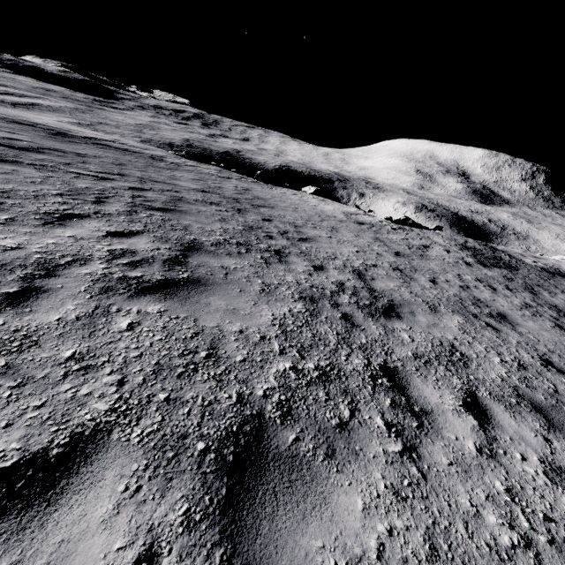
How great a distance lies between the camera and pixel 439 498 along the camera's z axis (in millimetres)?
2156

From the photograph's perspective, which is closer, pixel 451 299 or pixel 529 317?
pixel 451 299

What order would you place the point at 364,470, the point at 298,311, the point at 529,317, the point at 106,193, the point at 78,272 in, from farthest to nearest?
the point at 529,317, the point at 106,193, the point at 298,311, the point at 78,272, the point at 364,470

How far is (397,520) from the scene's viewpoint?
75.4 inches

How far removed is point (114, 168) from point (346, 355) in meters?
11.0

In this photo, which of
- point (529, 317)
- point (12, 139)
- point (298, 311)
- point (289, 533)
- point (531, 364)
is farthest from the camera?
point (12, 139)

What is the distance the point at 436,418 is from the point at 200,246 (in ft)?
15.1

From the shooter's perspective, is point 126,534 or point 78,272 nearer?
point 126,534

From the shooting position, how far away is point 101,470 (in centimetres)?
165

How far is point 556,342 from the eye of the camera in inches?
265

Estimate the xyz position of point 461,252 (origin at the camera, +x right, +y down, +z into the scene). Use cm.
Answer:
(928, -158, 1466)

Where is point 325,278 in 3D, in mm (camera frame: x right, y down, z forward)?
(939, -87, 6195)

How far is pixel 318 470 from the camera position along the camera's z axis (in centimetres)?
207

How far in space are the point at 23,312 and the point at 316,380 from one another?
2880 millimetres

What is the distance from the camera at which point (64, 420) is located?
1.85 meters

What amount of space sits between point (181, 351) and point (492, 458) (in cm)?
315

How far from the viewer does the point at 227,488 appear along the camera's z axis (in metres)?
1.77

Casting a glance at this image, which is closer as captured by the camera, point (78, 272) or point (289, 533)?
point (289, 533)

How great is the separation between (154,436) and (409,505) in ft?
6.15

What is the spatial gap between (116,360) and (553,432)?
4903mm

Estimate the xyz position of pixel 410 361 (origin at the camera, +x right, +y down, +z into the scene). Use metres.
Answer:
(1.81, 1.11, 3.98)

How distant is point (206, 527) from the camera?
156 centimetres

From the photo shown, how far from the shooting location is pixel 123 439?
1.85 m
